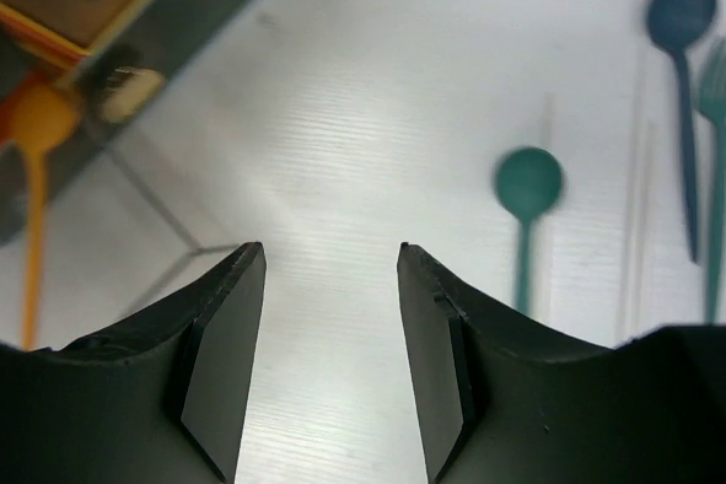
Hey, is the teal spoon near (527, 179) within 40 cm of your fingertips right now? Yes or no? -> Yes.
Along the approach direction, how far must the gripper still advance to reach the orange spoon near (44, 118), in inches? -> About 4.7 in.
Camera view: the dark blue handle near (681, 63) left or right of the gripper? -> Right.
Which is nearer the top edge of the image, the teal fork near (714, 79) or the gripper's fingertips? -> The teal fork near (714, 79).
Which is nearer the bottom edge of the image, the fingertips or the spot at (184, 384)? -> The spot at (184, 384).
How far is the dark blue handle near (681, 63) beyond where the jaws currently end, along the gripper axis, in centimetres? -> About 17.2 cm.
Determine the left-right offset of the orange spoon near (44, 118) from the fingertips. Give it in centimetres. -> 15.7 cm to the left.
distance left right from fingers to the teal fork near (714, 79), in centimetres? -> 23.4 cm to the right.
